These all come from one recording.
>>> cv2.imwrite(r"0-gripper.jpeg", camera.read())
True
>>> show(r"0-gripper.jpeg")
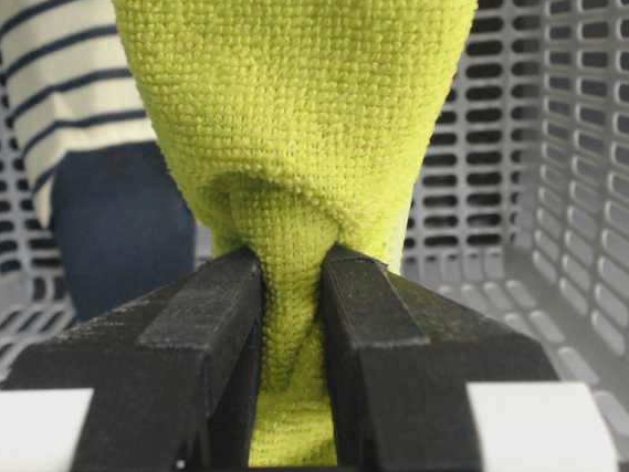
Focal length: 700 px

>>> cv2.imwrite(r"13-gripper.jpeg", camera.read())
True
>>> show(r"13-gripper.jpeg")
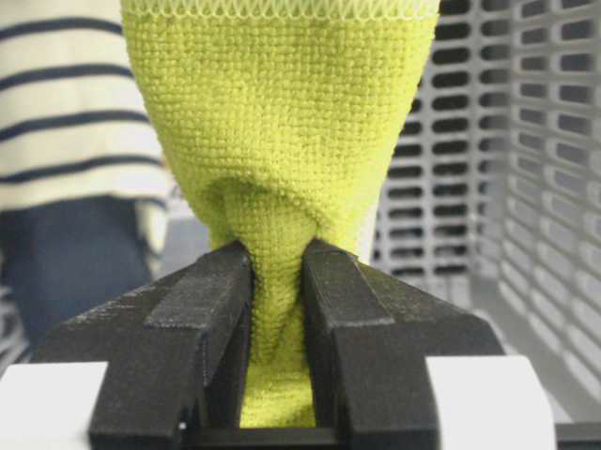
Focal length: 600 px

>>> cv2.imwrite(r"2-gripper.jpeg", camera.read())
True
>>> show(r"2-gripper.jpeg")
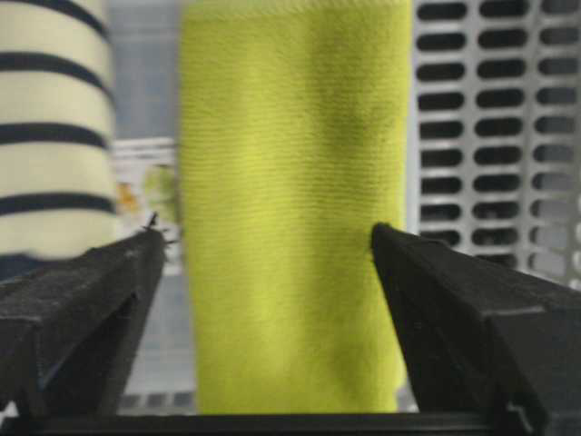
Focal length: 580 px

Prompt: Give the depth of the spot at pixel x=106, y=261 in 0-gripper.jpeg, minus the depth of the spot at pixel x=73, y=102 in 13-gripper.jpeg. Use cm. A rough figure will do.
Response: 10

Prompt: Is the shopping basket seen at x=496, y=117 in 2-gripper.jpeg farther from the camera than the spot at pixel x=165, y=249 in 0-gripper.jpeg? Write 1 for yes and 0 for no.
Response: 0

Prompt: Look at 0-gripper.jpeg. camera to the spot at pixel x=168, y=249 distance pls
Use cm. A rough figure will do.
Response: 36

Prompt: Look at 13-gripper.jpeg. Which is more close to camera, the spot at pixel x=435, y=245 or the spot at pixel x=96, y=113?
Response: spot at pixel x=96, y=113

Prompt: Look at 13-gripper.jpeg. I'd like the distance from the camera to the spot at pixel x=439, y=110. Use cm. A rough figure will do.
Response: 38

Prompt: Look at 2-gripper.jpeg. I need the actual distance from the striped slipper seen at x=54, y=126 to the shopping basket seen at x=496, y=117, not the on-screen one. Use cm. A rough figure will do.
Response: 21

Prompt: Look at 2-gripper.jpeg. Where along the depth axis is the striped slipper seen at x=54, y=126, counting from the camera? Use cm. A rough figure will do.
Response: 17

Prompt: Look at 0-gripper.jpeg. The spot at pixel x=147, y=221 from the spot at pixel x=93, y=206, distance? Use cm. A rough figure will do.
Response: 3

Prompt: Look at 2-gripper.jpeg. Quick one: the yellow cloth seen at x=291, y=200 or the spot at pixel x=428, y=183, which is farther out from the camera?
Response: spot at pixel x=428, y=183

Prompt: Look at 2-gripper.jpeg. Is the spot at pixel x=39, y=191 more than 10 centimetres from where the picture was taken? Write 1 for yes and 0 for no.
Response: 1

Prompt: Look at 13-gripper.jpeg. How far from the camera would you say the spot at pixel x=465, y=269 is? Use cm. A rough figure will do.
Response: 42

